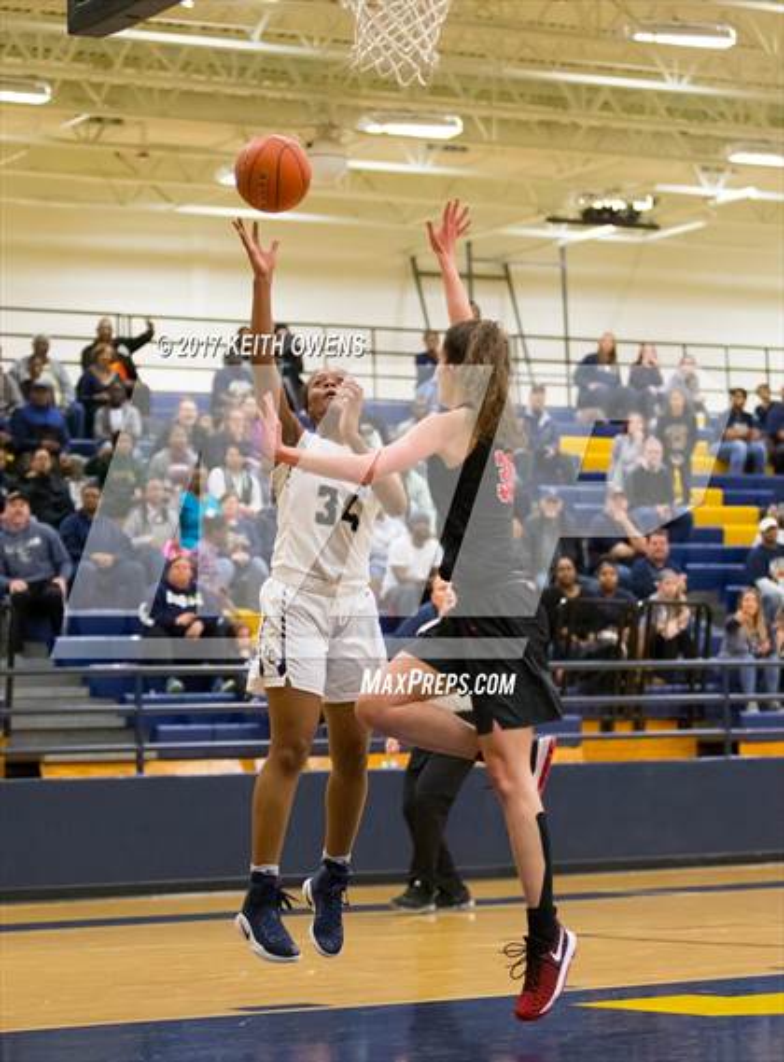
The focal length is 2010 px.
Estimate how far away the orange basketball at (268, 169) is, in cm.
719.9
